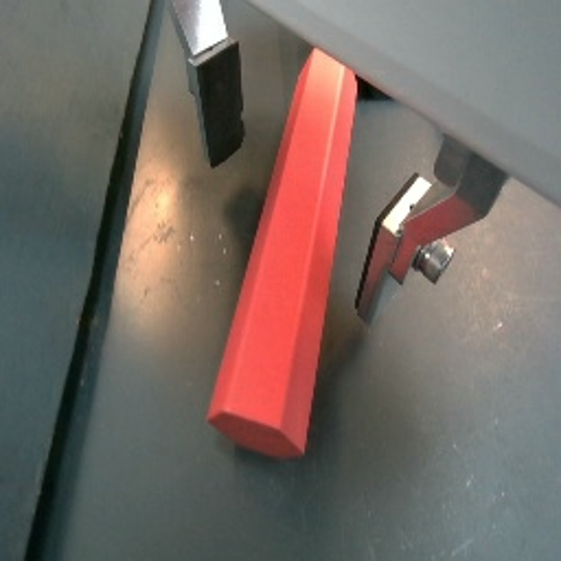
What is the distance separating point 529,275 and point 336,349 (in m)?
0.09

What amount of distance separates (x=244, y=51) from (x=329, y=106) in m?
0.10

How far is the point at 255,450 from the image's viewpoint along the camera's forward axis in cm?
12.3

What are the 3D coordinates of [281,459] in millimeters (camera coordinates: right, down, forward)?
(3, 48, 122)

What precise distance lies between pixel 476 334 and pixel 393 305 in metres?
0.03

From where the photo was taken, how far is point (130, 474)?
0.397ft

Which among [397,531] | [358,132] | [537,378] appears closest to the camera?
[397,531]

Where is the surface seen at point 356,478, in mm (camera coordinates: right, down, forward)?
(28, 52, 118)

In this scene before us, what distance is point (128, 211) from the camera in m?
0.17

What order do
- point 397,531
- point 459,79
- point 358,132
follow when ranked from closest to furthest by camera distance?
point 459,79
point 397,531
point 358,132

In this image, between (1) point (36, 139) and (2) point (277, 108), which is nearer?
(1) point (36, 139)

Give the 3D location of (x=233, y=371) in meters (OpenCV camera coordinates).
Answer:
(-0.013, 0.021, 0.106)

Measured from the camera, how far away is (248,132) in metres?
0.20

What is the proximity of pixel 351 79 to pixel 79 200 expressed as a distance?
5.50 inches

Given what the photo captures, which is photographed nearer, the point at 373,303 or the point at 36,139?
the point at 373,303

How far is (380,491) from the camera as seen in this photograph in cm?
11.6

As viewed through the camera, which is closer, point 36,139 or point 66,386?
point 66,386

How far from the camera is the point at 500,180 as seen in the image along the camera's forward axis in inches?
3.09

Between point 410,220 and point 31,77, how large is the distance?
173mm

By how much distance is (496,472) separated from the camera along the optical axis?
0.12m

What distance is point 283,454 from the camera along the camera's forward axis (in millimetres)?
115

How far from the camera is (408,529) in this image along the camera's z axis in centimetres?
11.1

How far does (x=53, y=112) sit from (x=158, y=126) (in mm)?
57
